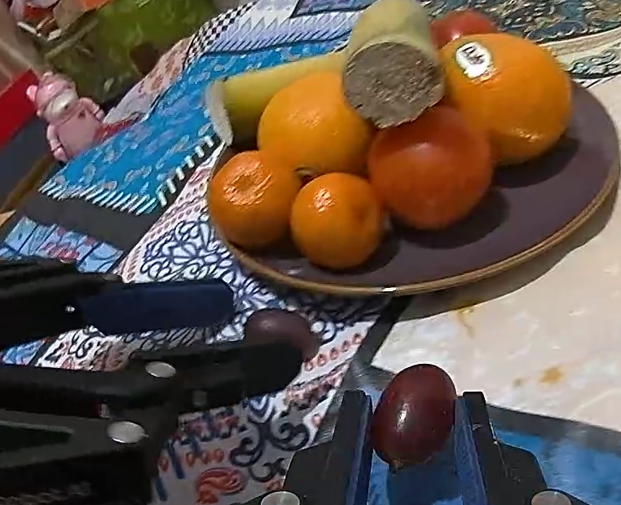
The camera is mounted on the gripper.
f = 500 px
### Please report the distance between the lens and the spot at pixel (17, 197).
98.0cm

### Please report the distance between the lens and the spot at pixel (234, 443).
16.6cm

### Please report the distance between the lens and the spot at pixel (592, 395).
12.6cm

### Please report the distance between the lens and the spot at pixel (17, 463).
7.8cm

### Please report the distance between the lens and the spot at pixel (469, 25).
23.5cm

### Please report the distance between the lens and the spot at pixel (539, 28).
29.3cm

